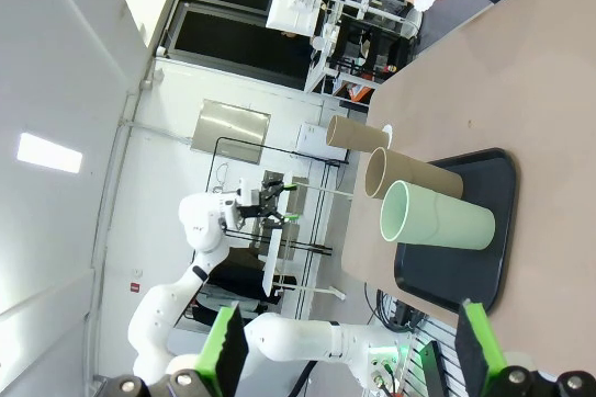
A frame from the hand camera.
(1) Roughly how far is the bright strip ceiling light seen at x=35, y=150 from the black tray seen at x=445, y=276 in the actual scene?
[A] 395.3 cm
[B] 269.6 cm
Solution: B
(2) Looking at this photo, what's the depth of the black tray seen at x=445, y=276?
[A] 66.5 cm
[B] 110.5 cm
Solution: A
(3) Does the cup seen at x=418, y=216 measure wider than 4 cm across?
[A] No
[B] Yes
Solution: B
